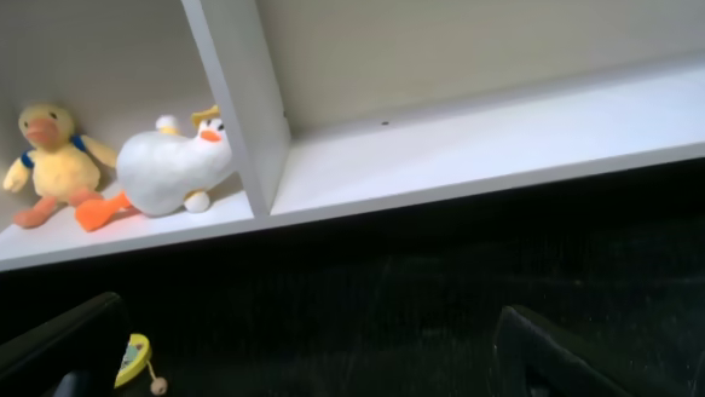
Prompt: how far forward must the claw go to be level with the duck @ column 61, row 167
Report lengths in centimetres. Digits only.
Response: 30.0

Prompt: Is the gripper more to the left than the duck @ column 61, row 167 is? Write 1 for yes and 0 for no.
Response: 0

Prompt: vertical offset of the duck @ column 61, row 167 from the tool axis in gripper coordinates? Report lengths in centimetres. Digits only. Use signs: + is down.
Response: 11.2

